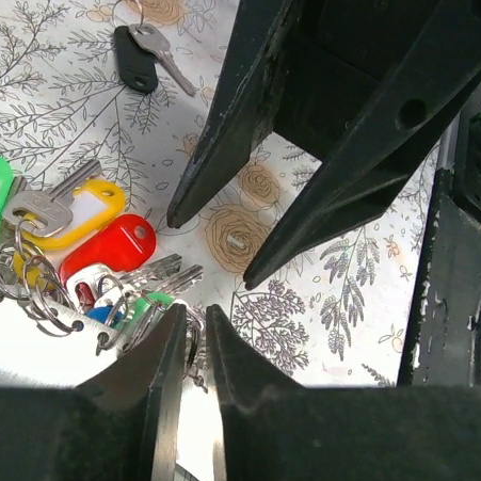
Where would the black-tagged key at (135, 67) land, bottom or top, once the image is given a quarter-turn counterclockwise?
bottom
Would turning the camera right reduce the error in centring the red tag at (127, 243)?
no
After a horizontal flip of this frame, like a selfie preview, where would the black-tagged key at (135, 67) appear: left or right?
right
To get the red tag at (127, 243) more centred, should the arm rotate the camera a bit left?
yes
